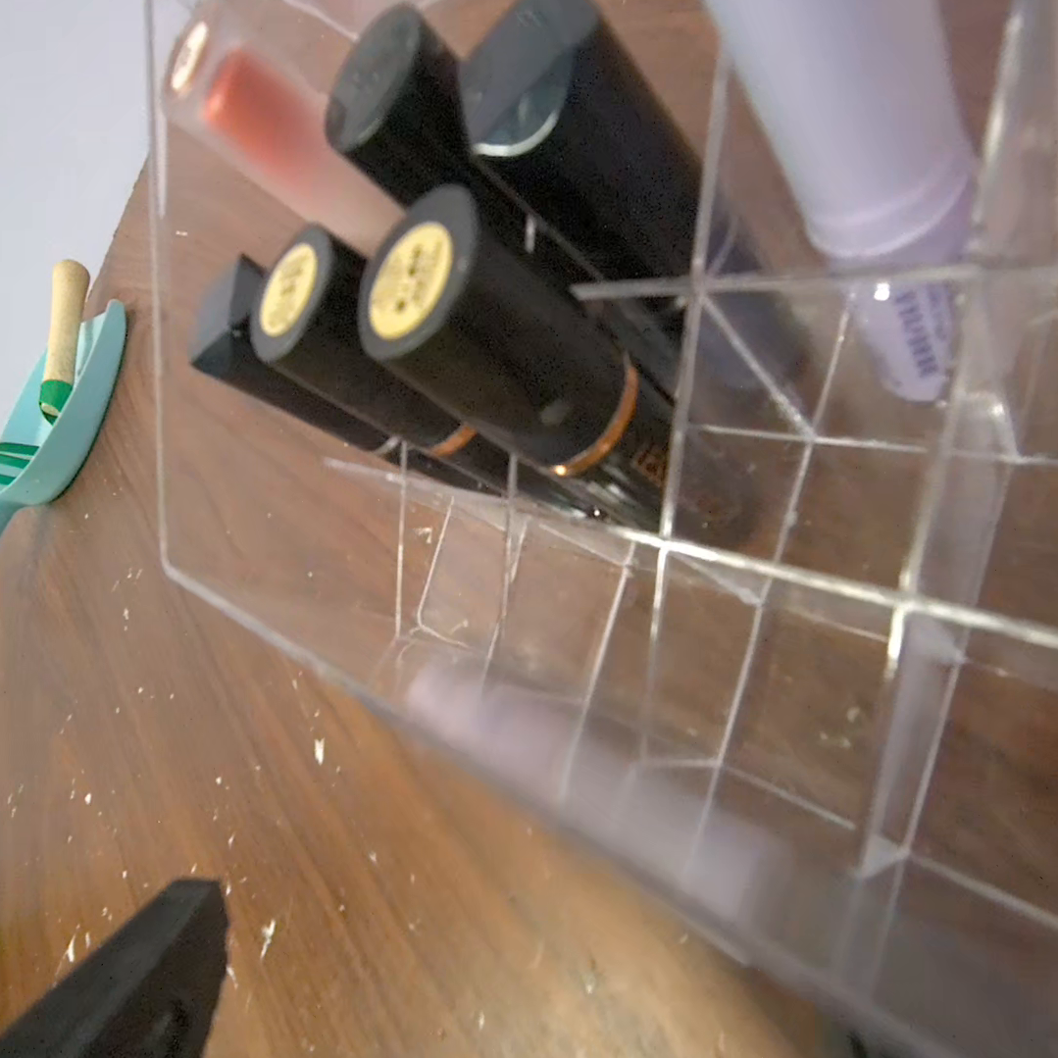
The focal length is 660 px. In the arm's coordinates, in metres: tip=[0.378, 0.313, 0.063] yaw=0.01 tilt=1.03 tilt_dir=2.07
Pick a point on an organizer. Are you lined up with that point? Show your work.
Organizer: pixel (974, 734)
Where the gripper would land if lowered vertically: (627, 893)
Gap right in the image ≈ 0.061 m
Gap up in the image ≈ 0.023 m
Image right, in the arm's axes = (cos(yaw), sin(yaw)) = (cos(0.01), sin(0.01)) = (1.000, 0.010)
Image up, in the arm's axes = (-sin(yaw), cos(yaw)) = (-0.010, 1.000)
Move = gap right × image right + gap up × image up = 0.061 × (1.000, 0.010) + 0.023 × (-0.010, 1.000) = (0.061, 0.024) m
New position = tip + move = (0.378, 0.313) + (0.061, 0.024) = (0.439, 0.337) m
Length of the move = √(0.061² + 0.024²) = 0.066 m
Lined up (within 0.02 m)? 0.066 ≥ 0.02, so no
